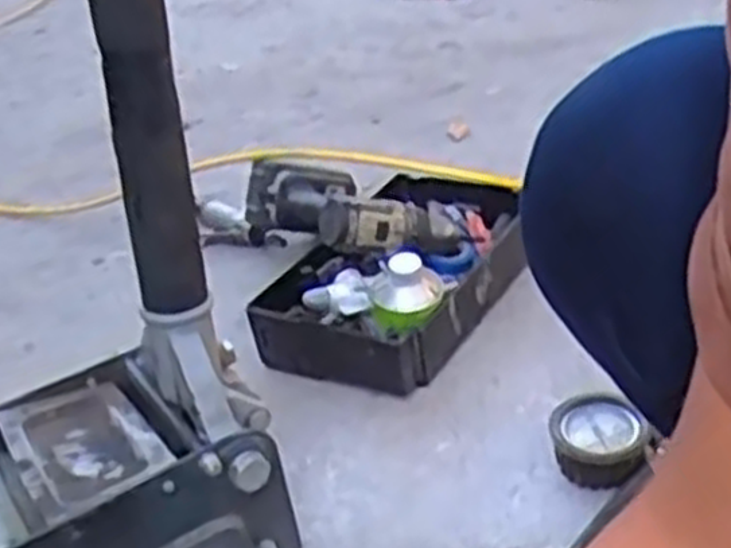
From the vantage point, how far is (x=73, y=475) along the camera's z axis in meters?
0.715

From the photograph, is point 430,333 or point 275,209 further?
point 275,209

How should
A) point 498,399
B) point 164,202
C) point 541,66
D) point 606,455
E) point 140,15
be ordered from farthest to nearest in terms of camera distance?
point 541,66 > point 498,399 > point 606,455 > point 164,202 > point 140,15

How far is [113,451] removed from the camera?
73.0 cm

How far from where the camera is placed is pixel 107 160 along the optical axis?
1487mm

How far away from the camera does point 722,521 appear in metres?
0.313

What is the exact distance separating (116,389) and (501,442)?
0.310 meters

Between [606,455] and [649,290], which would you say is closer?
[649,290]

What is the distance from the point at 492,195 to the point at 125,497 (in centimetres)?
58.5

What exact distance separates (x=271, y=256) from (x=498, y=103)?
0.432 m

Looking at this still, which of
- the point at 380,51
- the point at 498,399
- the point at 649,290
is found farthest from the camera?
the point at 380,51

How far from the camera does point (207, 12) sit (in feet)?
6.722

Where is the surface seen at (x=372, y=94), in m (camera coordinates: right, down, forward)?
(0.011, -0.273, 1.583)

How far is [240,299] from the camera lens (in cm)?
116.3

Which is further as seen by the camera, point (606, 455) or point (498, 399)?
point (498, 399)

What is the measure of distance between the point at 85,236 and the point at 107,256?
0.243ft

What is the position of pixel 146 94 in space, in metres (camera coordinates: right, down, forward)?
(-0.130, -0.107, 0.629)

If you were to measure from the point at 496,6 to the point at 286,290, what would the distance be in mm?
957

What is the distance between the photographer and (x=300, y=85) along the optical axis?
1658 mm

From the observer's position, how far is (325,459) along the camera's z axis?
0.890 m

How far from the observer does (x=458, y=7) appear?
1789 millimetres

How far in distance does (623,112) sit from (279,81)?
4.363 ft

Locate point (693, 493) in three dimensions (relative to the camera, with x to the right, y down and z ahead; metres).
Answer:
(0.103, 0.069, 0.322)
